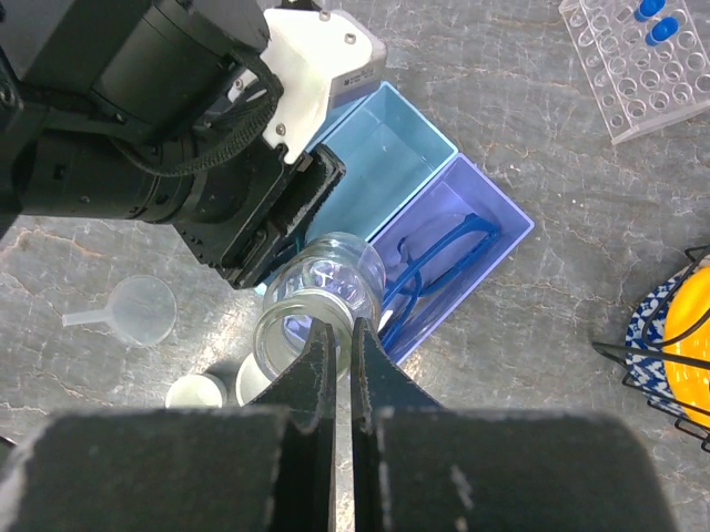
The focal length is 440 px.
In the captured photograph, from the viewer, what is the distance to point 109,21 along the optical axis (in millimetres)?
112

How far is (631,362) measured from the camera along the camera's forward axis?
32.9 cm

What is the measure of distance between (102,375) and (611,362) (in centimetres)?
44.0

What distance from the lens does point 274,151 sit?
0.728 ft

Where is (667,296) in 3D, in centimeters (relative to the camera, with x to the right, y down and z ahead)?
(22.5, 2.1, 30.7)

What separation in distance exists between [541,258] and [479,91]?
156mm

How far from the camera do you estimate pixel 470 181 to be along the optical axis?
0.326 m

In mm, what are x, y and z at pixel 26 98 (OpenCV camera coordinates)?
(-88, -45, 115)

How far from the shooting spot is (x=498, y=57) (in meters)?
0.379

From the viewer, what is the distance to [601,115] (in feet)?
1.227

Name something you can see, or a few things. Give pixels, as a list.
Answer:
- two-compartment blue bin (501,235)
- small clear glass jar (322,290)

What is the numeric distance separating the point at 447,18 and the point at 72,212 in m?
0.353

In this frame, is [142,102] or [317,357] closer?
[317,357]

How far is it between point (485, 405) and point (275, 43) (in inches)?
12.32

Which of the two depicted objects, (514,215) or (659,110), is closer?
(514,215)

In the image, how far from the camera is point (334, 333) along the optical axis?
0.129 meters

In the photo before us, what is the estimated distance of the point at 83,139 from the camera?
150 mm

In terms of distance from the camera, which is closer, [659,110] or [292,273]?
[292,273]
